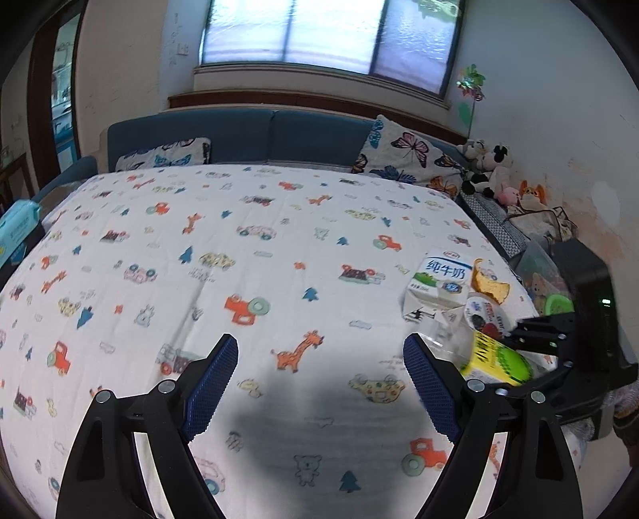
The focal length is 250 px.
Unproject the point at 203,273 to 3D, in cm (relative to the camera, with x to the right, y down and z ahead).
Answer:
(-13.1, 0.2, 26.0)

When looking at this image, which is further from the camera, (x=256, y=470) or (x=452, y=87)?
(x=452, y=87)

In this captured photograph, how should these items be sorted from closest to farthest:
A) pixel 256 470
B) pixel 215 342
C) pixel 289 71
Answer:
pixel 256 470 → pixel 215 342 → pixel 289 71

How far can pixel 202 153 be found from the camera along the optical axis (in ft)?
3.367

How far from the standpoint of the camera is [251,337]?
0.698ft

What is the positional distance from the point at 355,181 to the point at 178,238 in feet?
1.248

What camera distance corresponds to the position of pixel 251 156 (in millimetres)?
1122

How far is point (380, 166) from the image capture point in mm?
1085

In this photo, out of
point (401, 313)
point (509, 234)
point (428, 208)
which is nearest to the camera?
point (401, 313)

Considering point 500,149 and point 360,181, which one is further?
point 500,149

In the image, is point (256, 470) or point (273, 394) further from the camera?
point (273, 394)

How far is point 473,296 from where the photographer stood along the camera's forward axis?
274 mm

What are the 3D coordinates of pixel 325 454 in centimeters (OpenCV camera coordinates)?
(0.5, 13.7, 14.7)

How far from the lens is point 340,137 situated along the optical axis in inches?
43.23

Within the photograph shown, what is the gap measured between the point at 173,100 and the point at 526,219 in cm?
210.3

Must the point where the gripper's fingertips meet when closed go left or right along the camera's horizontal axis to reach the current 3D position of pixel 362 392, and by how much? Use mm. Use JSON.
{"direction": "right", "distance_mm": 38}

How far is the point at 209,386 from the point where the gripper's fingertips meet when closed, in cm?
6.6

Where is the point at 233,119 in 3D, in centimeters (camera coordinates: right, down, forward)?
(-42.8, -76.7, 101.0)

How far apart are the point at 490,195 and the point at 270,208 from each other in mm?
1240

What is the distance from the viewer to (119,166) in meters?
0.910

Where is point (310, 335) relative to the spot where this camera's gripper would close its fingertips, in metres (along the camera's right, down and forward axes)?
(-0.008, 0.025, 0.094)

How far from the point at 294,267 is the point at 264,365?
126mm

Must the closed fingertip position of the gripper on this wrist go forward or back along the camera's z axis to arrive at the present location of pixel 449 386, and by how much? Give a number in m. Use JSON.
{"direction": "back", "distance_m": 0.058}

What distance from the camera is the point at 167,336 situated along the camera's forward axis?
194 millimetres

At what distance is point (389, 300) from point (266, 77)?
189.3 cm

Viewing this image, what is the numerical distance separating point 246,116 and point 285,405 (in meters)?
1.262

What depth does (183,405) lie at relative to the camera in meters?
0.063
